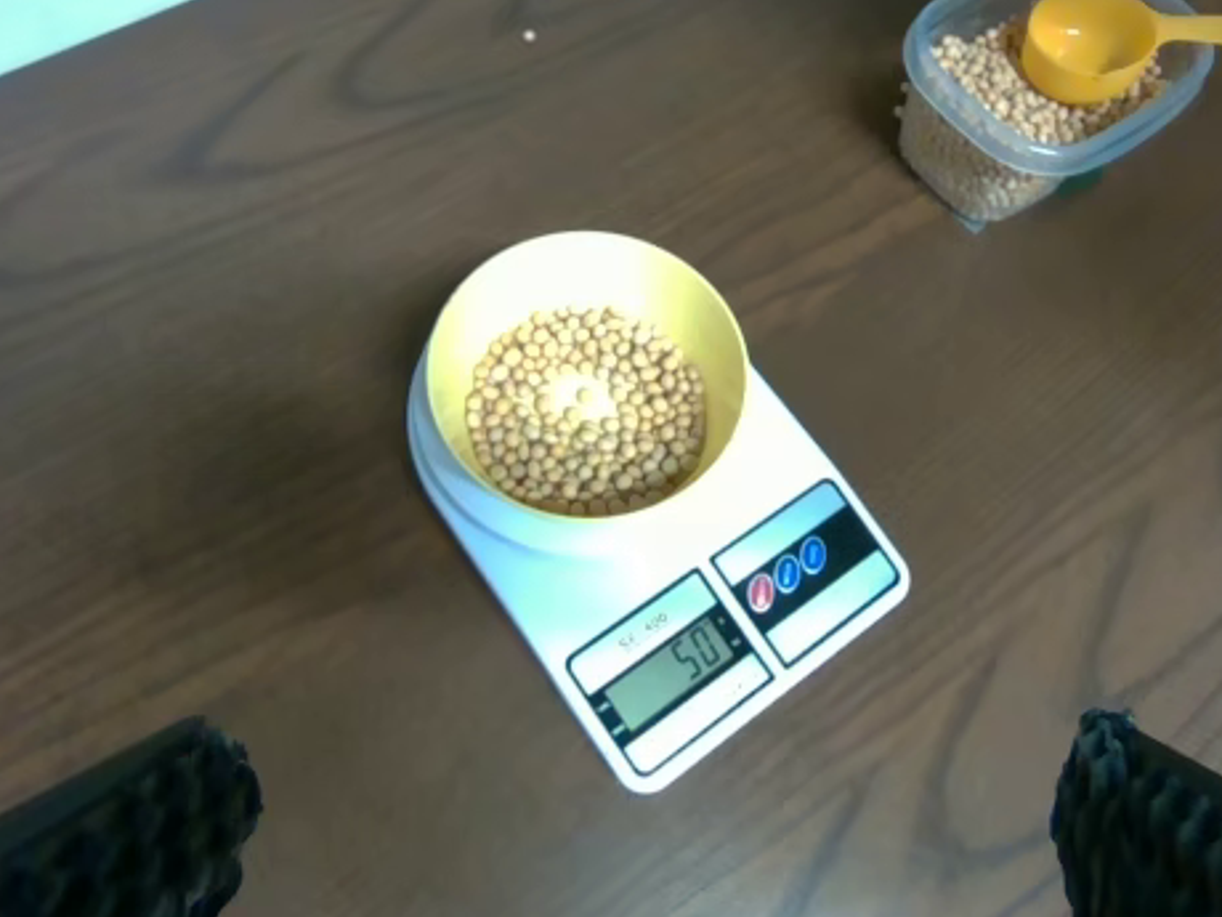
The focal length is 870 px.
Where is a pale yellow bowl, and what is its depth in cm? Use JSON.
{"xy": [577, 269], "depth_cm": 35.2}
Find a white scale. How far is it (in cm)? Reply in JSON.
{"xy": [676, 625], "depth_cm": 35.1}
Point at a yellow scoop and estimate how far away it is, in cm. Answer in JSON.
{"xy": [1095, 35], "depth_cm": 44.9}
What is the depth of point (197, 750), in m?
0.089
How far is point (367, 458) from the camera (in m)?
0.384
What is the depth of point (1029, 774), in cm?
36.5
